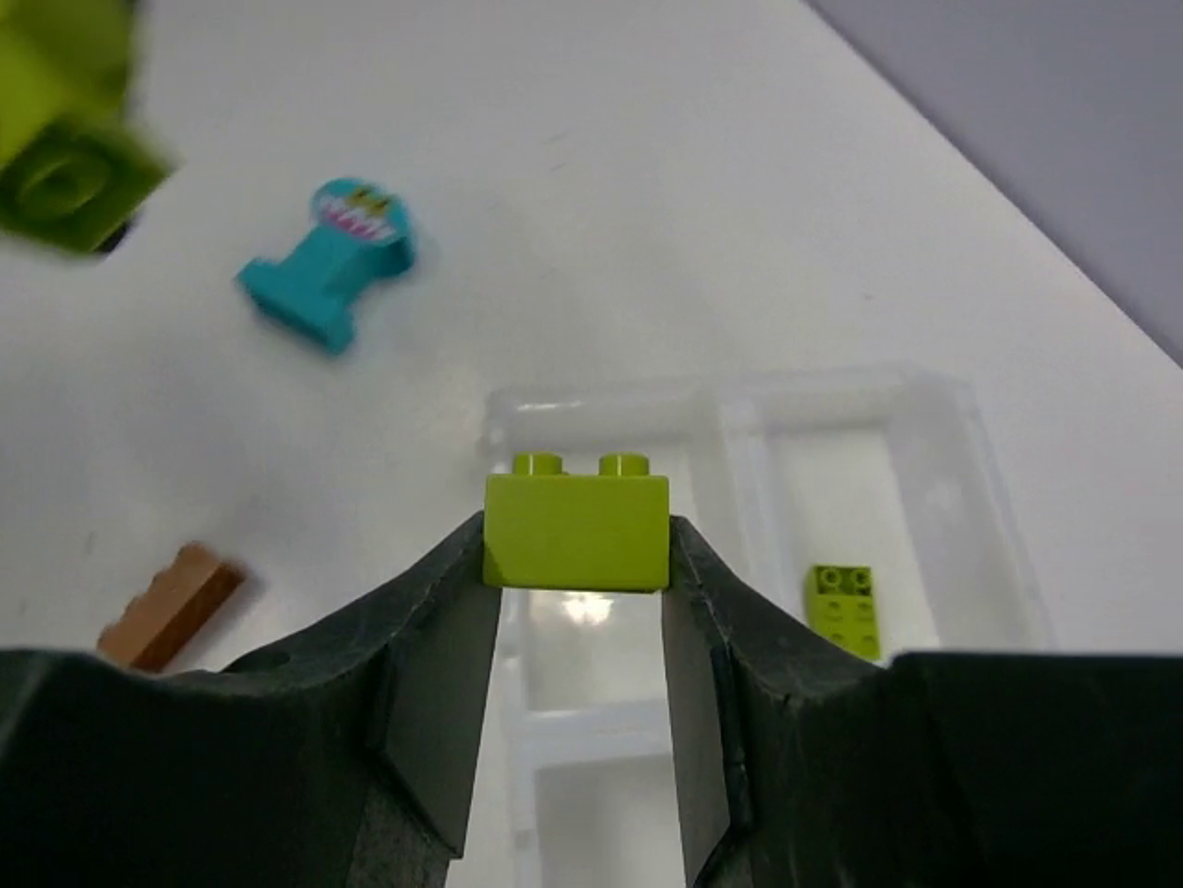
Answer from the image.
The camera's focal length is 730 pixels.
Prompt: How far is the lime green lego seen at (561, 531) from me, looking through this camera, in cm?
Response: 12.2

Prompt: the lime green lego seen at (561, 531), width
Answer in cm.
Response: 1.9

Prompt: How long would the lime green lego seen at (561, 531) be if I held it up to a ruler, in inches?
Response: 1.2

